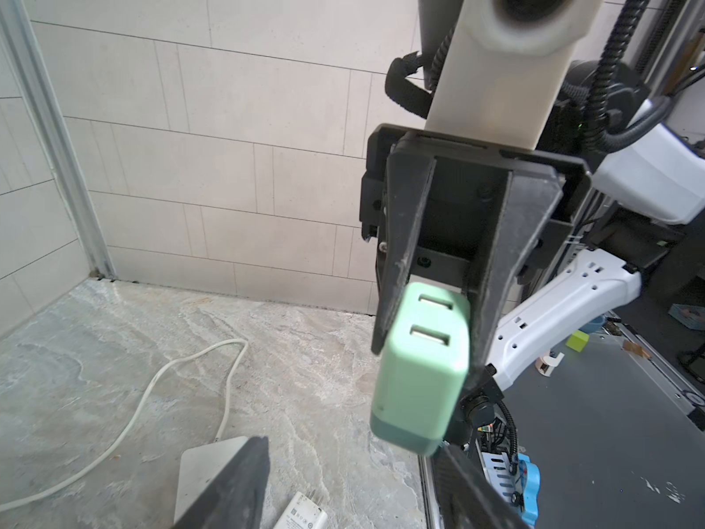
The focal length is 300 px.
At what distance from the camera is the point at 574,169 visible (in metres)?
0.126

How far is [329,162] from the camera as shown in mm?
588

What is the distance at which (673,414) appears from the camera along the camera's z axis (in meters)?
0.527

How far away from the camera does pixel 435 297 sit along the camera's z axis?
3.97 inches

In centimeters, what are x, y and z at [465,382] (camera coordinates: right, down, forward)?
(3.5, 3.5, 9.0)

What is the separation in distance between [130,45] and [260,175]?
27.0 cm

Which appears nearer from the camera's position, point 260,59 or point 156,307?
point 260,59

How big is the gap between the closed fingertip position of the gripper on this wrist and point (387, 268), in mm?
55

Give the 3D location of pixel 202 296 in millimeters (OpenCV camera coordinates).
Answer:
(-326, 67, 645)

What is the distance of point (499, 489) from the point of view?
1.256 ft

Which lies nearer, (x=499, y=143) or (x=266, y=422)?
(x=499, y=143)

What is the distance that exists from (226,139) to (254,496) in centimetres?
60.9

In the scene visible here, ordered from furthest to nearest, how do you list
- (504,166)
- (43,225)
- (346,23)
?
(43,225)
(346,23)
(504,166)

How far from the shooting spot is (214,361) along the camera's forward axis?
1.666 feet

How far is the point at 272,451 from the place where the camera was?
15.57 inches

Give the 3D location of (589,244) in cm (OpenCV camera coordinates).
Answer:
(29.8, -2.3, 36.9)

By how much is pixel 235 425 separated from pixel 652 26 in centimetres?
84.7

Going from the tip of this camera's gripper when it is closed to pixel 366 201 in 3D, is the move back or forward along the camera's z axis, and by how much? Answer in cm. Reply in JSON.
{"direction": "forward", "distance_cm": 5.9}

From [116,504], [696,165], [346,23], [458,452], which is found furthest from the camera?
[346,23]

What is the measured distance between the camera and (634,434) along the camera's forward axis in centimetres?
48.2

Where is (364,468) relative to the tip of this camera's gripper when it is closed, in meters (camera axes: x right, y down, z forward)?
(0.016, 0.205, 0.298)

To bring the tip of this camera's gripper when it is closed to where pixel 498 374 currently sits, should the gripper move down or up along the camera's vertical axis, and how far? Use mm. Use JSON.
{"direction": "down", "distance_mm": 71}

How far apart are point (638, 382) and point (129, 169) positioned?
1100 millimetres

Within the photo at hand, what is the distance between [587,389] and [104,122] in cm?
102.5

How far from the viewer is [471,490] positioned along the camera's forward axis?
0.069 metres

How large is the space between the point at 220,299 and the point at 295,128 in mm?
367

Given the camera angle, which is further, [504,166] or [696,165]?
[696,165]
